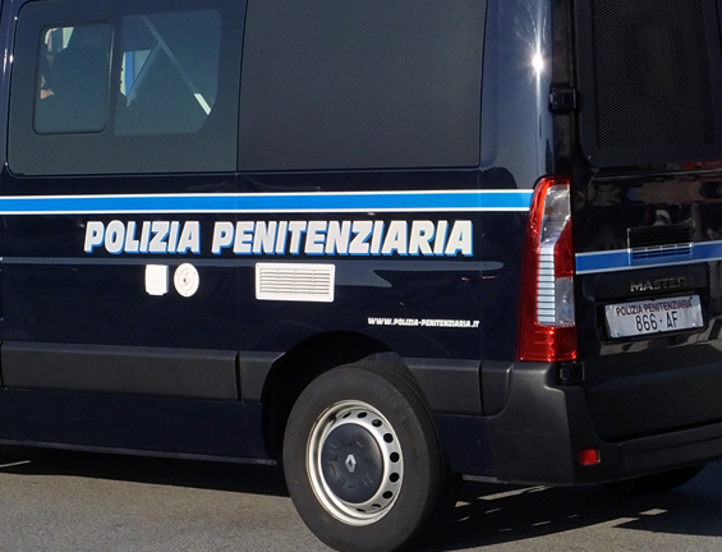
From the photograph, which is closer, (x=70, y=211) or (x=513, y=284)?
(x=513, y=284)

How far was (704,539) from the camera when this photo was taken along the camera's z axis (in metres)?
6.62

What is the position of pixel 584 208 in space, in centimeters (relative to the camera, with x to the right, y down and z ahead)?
(78, -24, 583)

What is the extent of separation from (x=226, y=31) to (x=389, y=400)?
64.5 inches

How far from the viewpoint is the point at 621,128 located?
19.7 ft

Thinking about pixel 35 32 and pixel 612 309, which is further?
pixel 35 32

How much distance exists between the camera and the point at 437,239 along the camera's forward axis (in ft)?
19.8

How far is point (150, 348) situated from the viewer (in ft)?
22.3

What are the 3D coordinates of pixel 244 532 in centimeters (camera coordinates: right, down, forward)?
(-48, 105, 683)

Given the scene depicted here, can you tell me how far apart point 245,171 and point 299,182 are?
0.84 ft

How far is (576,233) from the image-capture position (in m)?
5.81

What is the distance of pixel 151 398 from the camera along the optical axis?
681 cm

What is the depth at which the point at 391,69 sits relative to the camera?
6.17 m

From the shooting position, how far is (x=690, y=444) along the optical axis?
6.19m

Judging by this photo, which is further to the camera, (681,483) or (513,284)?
(681,483)

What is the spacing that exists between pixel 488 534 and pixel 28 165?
8.16ft

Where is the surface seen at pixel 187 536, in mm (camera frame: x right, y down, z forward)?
(-707, 1055, 6758)

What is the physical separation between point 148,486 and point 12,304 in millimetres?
1219

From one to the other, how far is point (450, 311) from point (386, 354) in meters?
0.42

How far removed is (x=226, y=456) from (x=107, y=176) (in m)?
1.26

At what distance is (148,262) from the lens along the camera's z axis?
676 cm
